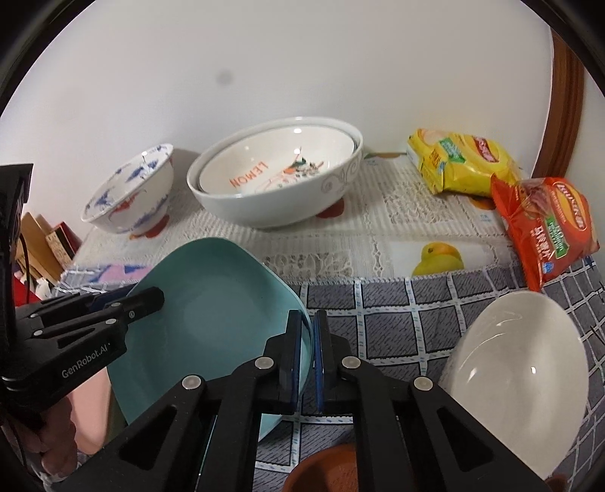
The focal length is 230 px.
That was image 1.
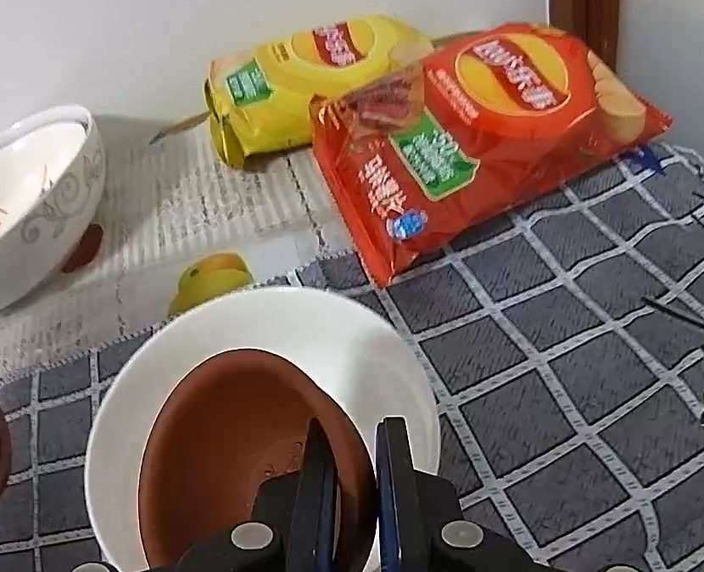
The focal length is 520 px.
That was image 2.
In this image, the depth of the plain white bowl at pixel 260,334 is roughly 20.0 centimetres.
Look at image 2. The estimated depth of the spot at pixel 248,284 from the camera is 27.6 centimetres.
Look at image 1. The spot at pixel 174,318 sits 15.6 centimetres from the camera.
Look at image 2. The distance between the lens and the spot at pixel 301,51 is 35.1 centimetres.
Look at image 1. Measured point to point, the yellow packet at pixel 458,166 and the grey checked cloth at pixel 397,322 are 18.7 centimetres apart.
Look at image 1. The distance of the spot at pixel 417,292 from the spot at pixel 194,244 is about 17.4 centimetres.
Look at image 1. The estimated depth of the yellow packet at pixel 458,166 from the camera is 20.7 centimetres.
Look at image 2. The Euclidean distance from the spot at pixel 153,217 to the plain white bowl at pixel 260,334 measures 18.8 centimetres.
